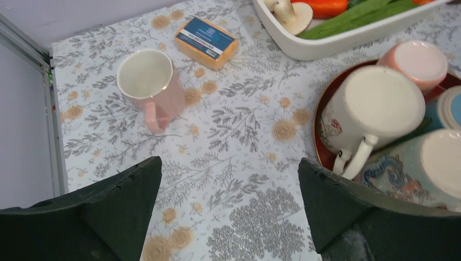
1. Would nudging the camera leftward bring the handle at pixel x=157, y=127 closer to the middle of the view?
Yes
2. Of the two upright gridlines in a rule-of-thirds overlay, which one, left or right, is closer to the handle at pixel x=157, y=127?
Left
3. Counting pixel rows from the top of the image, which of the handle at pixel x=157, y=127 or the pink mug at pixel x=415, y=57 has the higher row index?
The handle
